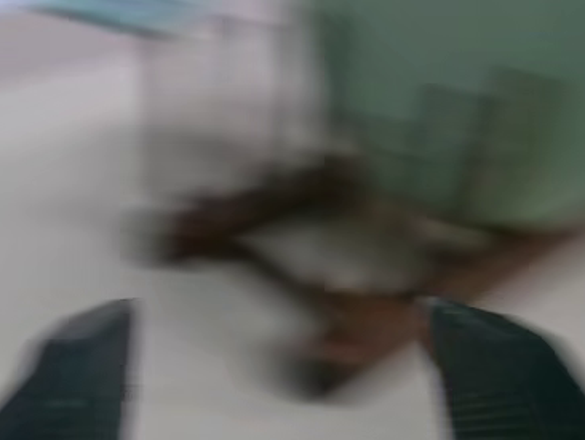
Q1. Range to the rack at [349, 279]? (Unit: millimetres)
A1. Approx. 267 mm.

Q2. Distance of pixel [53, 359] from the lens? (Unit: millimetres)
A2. Approx. 74 mm.

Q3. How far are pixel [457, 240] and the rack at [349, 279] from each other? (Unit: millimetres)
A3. Approx. 50 mm.

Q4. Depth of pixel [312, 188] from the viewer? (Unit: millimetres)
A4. Approx. 306 mm.

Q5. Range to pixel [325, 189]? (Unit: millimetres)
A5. Approx. 312 mm.

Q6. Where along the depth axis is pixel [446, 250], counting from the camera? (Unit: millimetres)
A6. Approx. 272 mm.

